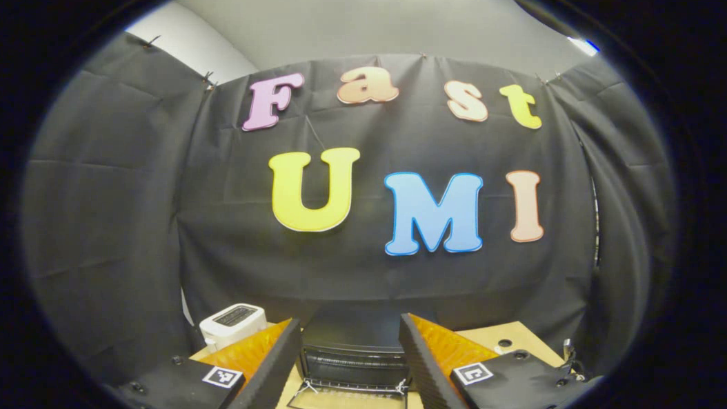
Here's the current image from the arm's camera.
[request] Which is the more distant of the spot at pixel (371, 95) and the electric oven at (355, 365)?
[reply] The spot at pixel (371, 95).
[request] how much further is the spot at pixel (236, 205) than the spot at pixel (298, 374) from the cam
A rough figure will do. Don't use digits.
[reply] Thirty-five centimetres.
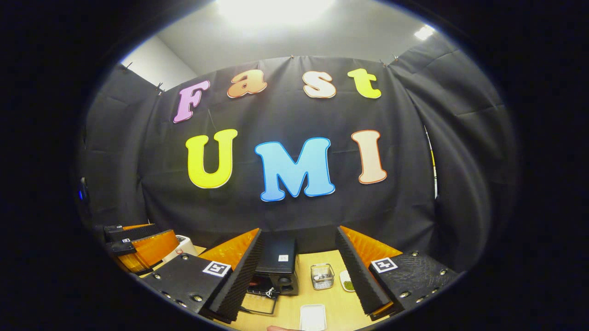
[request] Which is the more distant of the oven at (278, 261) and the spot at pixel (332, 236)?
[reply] The spot at pixel (332, 236).
